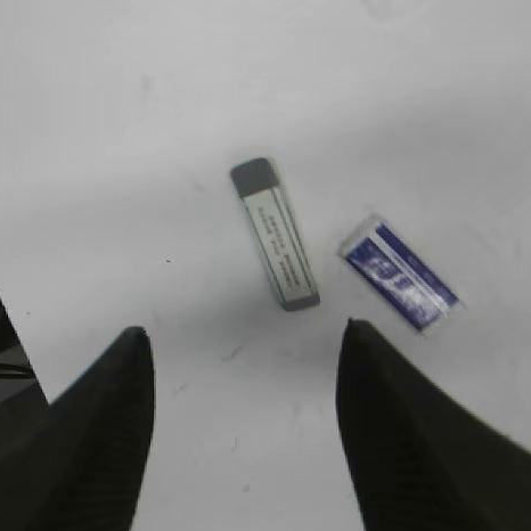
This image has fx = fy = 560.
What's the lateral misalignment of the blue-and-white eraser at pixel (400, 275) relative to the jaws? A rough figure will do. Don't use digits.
six centimetres to the right
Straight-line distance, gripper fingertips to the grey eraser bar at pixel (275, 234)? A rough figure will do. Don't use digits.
ten centimetres
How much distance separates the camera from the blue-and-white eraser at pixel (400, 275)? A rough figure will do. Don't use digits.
twenty-one centimetres
